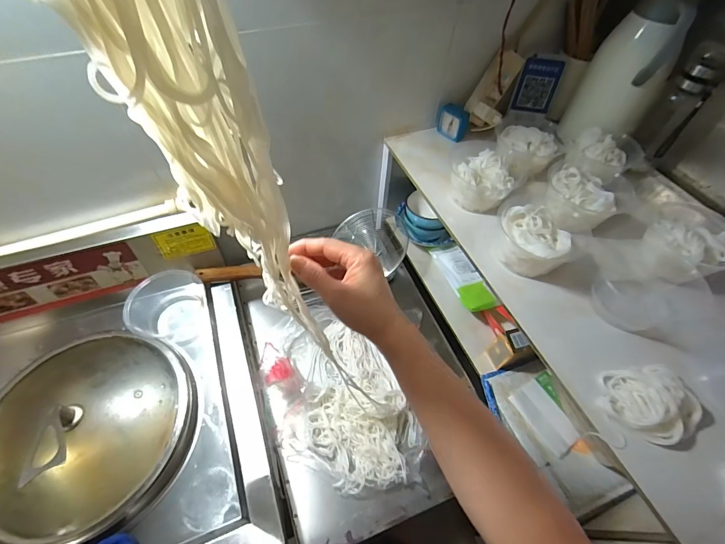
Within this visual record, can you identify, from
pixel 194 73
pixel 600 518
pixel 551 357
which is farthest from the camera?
pixel 600 518

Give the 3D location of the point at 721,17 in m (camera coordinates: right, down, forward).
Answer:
(0.634, -0.451, 0.625)

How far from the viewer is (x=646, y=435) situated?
1.423ft

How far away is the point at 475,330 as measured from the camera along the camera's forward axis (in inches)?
30.53

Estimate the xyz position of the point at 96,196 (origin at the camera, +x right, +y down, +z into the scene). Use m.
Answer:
(-0.509, -0.143, 0.675)

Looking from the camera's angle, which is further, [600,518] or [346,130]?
[346,130]

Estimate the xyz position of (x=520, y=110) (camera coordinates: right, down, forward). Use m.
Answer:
(0.364, -0.372, 0.811)

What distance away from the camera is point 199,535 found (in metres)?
0.519

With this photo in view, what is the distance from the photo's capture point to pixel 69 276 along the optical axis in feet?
2.121

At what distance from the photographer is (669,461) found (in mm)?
421

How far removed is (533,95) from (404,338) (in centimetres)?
73.4

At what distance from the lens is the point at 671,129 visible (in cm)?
64.6

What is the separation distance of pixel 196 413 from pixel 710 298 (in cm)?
80.5

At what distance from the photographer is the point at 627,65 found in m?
0.645

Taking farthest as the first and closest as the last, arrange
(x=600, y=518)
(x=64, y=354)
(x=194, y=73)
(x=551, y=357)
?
(x=64, y=354) > (x=600, y=518) > (x=551, y=357) > (x=194, y=73)

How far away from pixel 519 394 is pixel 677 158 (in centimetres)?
57.9

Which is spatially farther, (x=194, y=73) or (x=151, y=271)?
(x=151, y=271)

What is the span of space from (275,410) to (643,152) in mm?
880

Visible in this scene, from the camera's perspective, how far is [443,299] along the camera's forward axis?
82.8 cm

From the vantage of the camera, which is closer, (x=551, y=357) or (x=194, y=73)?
(x=194, y=73)

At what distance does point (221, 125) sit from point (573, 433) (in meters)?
0.735

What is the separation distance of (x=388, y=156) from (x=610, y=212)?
1.484 feet

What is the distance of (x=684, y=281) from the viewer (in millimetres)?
516
